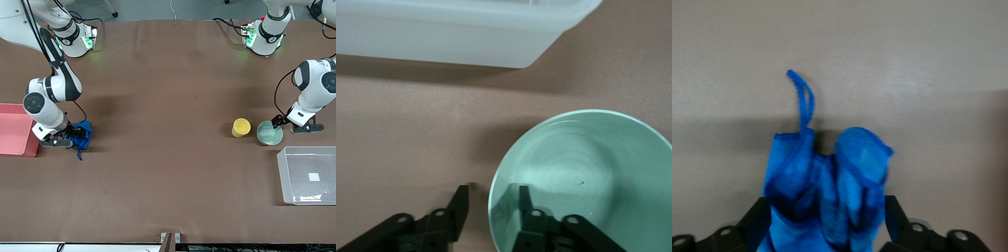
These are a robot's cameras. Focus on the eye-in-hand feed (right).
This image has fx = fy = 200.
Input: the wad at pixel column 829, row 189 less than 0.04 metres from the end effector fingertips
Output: yes
